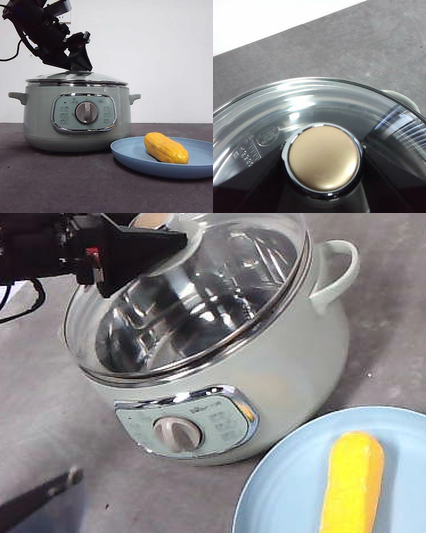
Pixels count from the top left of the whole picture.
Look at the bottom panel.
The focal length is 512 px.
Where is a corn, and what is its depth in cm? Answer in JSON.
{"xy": [351, 517], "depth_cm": 36.3}
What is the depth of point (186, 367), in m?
0.385
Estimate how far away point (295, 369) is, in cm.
42.0
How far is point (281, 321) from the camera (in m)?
0.393
